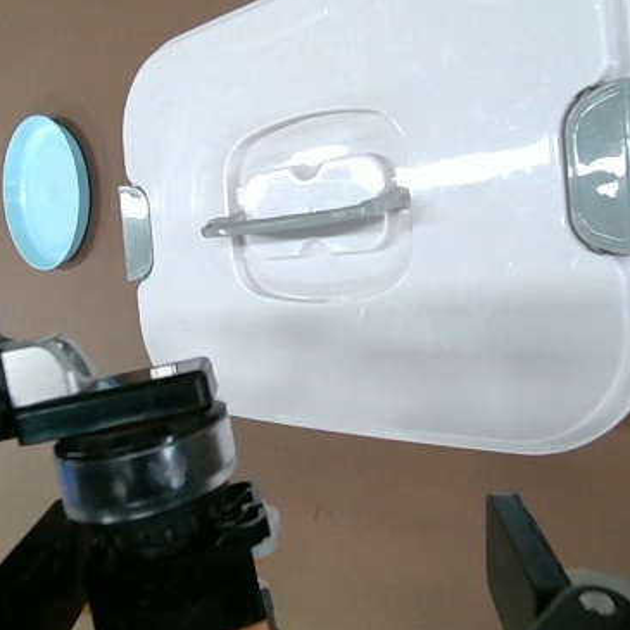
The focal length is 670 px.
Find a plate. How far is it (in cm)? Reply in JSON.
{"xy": [47, 194], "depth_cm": 80.4}
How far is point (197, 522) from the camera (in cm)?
12.0
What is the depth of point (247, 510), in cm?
12.3
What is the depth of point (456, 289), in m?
0.30
